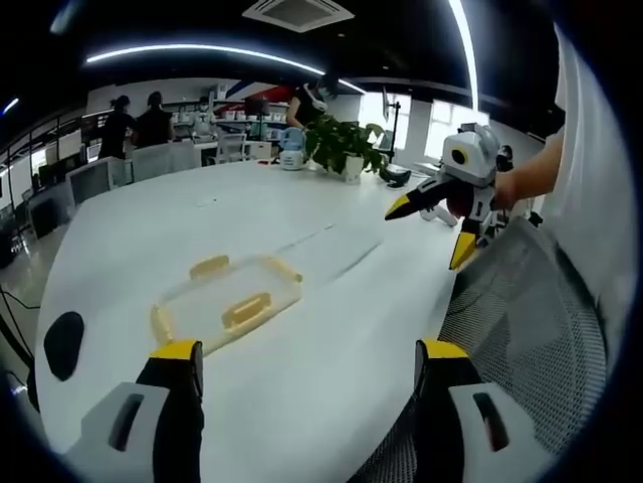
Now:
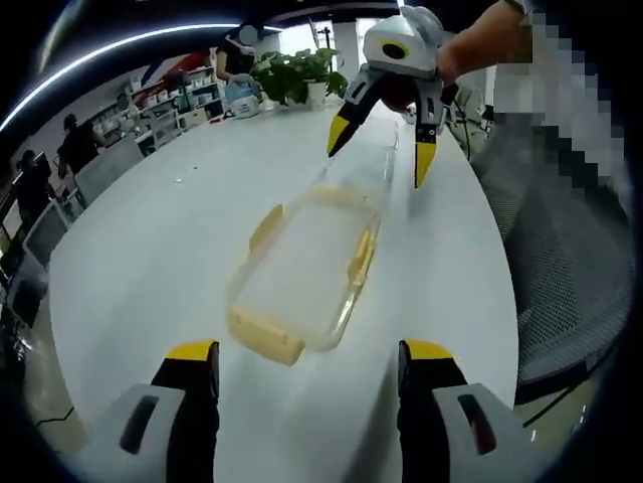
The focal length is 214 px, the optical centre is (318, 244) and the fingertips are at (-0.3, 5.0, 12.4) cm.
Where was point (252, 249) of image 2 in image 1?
[192, 276]
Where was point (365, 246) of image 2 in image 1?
[250, 308]
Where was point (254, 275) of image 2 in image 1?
[186, 295]
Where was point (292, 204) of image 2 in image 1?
[244, 259]
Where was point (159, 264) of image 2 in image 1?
[146, 257]
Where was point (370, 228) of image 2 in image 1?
[269, 299]
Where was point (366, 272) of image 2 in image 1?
[250, 329]
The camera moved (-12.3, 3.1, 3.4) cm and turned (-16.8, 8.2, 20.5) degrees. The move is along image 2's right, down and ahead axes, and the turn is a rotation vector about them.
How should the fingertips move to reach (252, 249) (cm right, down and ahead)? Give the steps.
In image 1: (192, 276)
Lens distortion: too large to triangulate
Depth ≈ 19.3 cm
Right of the camera ≈ -6.1 cm
Down from the camera ≈ 0.4 cm
Offset = (right, down, depth) - fingertips = (-6.1, 0.4, 19.3) - (-0.3, 5.0, 12.4) = (-5.8, -4.6, 6.9) cm
Between the fingers? no
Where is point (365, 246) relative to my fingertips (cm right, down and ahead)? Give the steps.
In image 1: (250, 308)
Lens distortion: small
With the camera's turn undone = (250, 308) rotated by (16.8, -8.2, -20.5) degrees = (236, 271)
Parallax in x = 236 - 365 = -129 px
Pixels from centre = 236 - 318 = -82 px
Depth = (focal length × move right - pixels from centre × move ahead) / parallax = (214 × (-12.3) - (-82) × 3.4) / (-129) = (-2632.2 - (-278.8)) / (-129) = -2353.4 / (-129) = 18.2 cm
Right of the camera = (x - centre x) × depth / focal length = (365 - 318) × 18.2 / 214 = 4.0 cm
Down from the camera = (y - centre y) × depth / focal length = (246 - 244) × 18.2 / 214 = 0.2 cm
Offset = (right, down, depth) - fingertips = (4.0, 0.2, 18.2) - (-0.3, 5.0, 12.4) = (4.3, -4.8, 5.8) cm
Between the fingers? no
